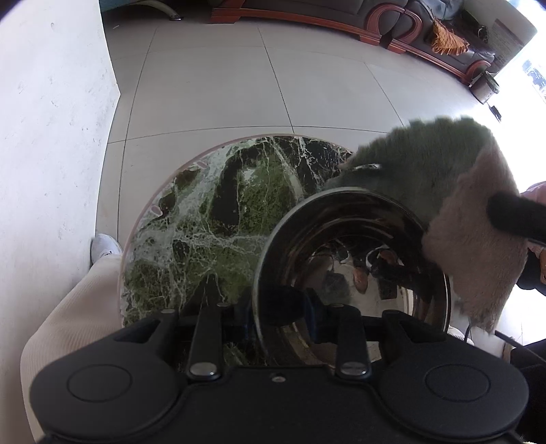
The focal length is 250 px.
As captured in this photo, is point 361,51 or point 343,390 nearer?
point 343,390

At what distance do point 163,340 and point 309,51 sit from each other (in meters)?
1.528

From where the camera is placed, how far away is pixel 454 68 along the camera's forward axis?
1.556 m

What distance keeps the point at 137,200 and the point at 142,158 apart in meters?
0.154

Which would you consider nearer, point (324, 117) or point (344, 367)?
point (344, 367)

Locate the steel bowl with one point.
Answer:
(355, 269)

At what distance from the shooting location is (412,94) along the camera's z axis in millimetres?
1266

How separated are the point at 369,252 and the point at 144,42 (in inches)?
59.75

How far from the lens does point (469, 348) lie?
2.37 inches

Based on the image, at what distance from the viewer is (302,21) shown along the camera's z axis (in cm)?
119.0

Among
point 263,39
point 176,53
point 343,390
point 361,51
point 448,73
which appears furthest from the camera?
point 448,73

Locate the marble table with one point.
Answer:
[212, 218]

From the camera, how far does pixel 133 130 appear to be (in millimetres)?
754

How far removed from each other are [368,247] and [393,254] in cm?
2.0

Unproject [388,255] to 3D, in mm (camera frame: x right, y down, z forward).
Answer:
(77, 15, 169)

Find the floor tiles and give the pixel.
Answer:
(512, 143)

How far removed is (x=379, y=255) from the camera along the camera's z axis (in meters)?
0.170

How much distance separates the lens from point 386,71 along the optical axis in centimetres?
129.1

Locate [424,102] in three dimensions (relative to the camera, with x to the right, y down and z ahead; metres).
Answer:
(0.926, -0.844, 1.274)

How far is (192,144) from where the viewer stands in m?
0.789
